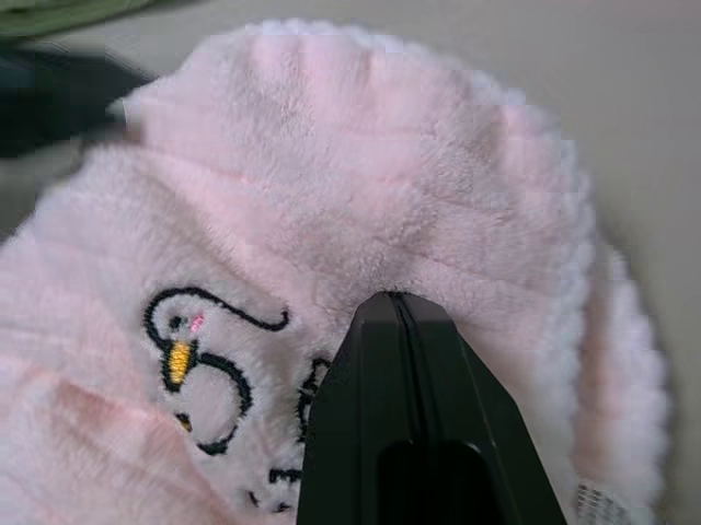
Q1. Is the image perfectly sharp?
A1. No, it looks somewhat soft, and the dark object at the upper left is blurry.

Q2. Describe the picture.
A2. A dark gripper is over a fluffy pink cloth with a scalloped edge and black, yellow and pink embroidery, lying on a plain greyish surface.

Q3. How much distance lies between the pink towel at (x=363, y=164) and point (x=383, y=334), point to point, in inches? Digits only.
A3. 1.9

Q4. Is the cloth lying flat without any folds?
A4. No, the cloth is wrinkled and folded.

